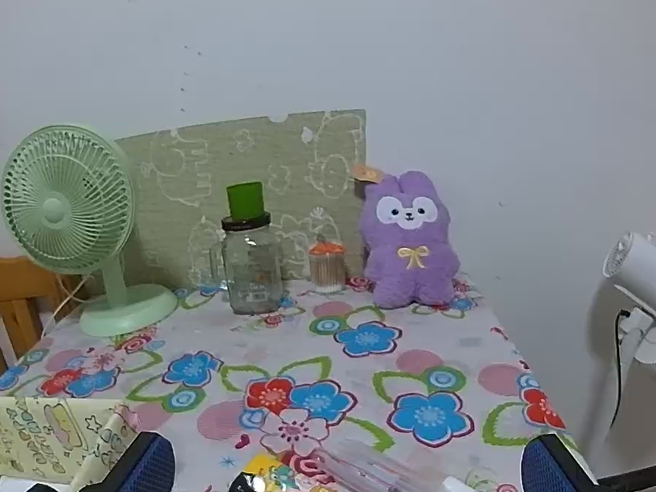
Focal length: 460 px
1. Find the true width of the purple plush rabbit at column 414, row 261. Report lengths in centimetres. Number only.
12.0
2. I want to know how far the green fan at column 65, row 181 is from the purple plush rabbit at column 414, row 261. Report lengths in centimetres. Number only.
48.9
3. Tell me how far into the scene the purple plush rabbit at column 414, row 261 sits, measured from the camera. Report lengths in centimetres. Number only.
63.1
4. how far away is the green fan at column 65, row 181 from the camera in this shot
Report lengths in centimetres. Number only.
48.8
